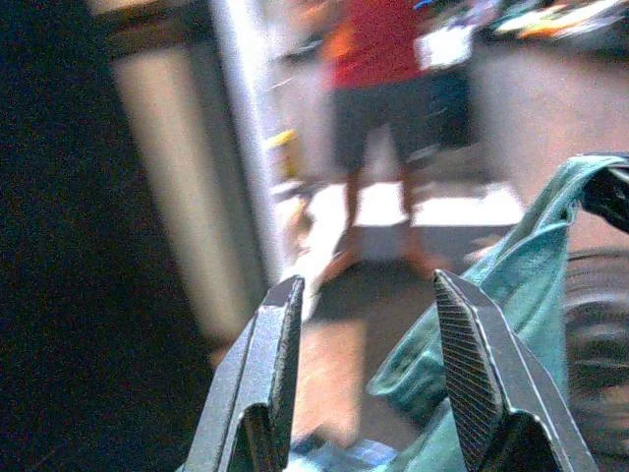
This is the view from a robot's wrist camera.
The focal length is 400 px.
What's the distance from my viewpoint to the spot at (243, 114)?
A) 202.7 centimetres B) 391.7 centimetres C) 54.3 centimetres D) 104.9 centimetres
D
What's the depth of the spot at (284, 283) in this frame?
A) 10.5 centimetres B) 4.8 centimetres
A
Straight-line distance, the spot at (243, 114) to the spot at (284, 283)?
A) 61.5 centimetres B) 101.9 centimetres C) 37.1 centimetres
B
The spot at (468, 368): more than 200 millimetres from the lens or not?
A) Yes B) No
B
